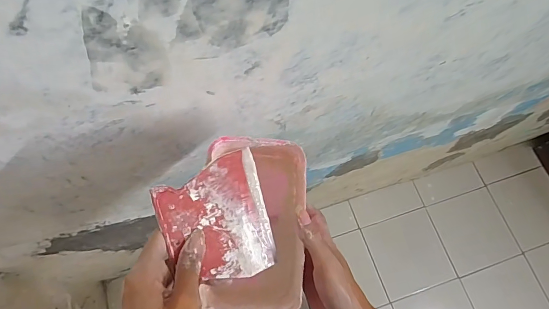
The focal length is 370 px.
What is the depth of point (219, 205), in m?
0.35
